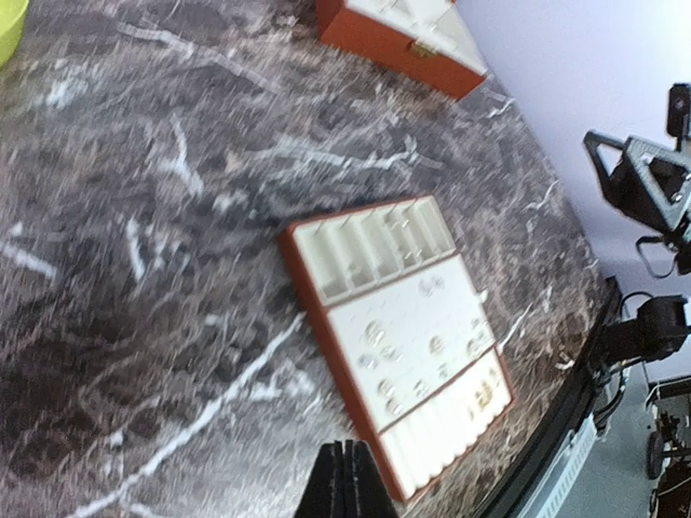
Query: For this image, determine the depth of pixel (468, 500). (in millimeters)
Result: Roughly 268 mm from the viewpoint.
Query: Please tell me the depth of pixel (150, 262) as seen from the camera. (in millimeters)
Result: Somewhere near 210 mm.
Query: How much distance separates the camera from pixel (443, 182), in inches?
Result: It's about 15.2 in away.
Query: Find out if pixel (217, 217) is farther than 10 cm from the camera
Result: yes
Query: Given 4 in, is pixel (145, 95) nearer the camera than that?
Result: no
